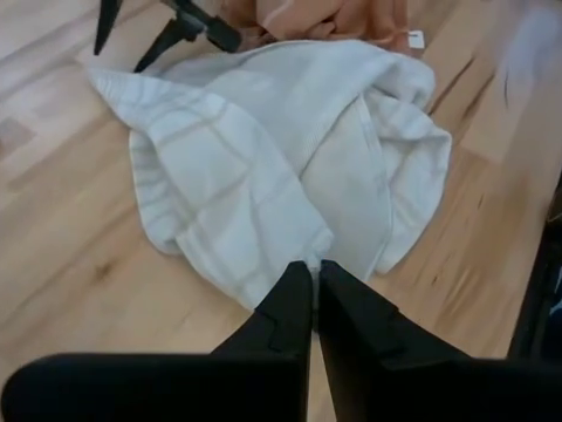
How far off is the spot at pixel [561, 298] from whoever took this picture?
31.1 centimetres
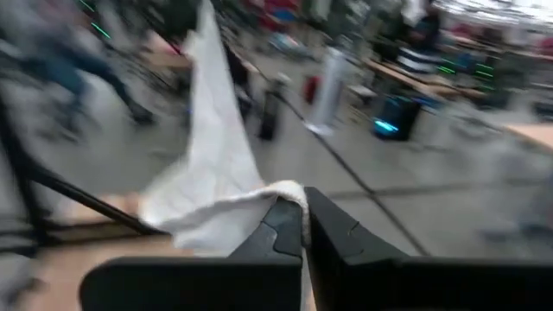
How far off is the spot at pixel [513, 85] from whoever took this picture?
344.1 centimetres
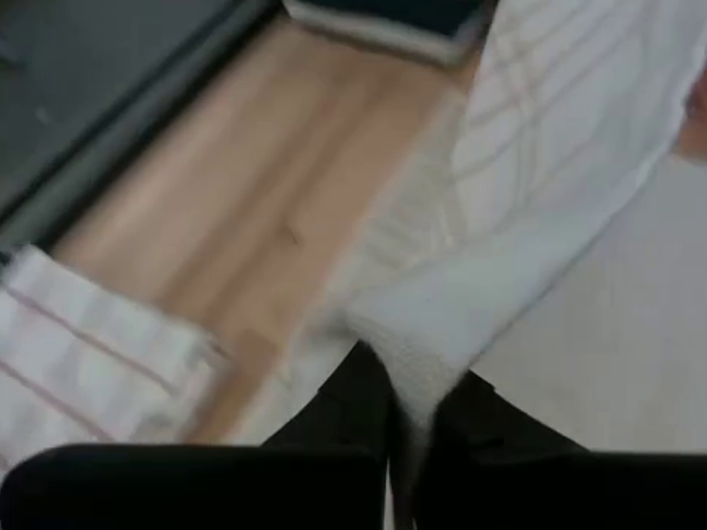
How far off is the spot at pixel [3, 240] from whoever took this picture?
47.0 centimetres
